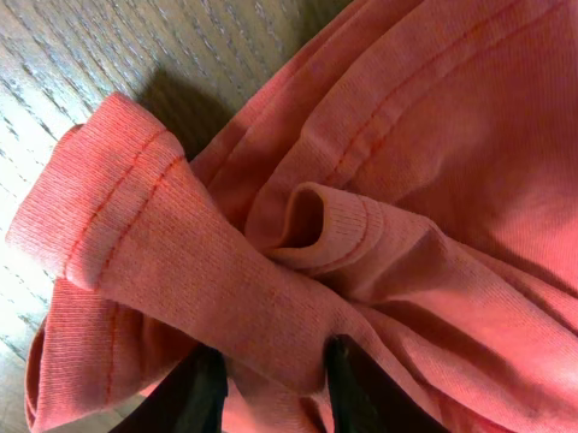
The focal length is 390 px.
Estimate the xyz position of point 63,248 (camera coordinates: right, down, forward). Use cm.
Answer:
(-4.3, 0.6, 7.3)

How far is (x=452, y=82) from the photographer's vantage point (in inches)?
4.04

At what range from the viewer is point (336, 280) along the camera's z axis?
0.100 metres

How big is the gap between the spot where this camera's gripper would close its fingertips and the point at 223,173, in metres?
0.046

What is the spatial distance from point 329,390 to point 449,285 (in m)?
0.047

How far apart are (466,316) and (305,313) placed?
62mm

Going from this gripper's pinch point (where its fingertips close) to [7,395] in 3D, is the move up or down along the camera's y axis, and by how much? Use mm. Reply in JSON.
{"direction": "down", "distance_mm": 19}

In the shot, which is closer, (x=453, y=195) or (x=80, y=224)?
(x=80, y=224)

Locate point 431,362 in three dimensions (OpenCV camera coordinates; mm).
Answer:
(44, 46, 122)

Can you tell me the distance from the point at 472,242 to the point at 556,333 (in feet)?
0.152

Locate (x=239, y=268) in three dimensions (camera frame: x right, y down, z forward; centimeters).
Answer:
(-1.1, 1.1, 8.2)

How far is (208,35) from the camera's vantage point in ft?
0.299

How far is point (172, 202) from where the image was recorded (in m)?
0.077

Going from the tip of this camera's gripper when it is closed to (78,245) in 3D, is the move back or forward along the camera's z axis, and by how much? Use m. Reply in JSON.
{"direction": "back", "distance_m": 0.022}

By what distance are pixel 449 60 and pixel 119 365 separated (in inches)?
4.25

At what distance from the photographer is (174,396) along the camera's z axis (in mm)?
63

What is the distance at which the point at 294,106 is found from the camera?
97 millimetres

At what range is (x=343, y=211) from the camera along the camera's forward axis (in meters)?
0.088

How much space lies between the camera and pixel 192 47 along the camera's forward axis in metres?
0.091

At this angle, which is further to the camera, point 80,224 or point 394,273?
point 394,273

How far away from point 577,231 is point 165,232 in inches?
4.86

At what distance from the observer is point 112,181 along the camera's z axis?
0.074 metres

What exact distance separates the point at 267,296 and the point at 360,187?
40 mm

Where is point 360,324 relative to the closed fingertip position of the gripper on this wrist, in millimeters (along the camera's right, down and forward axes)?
(22, -6, 5)
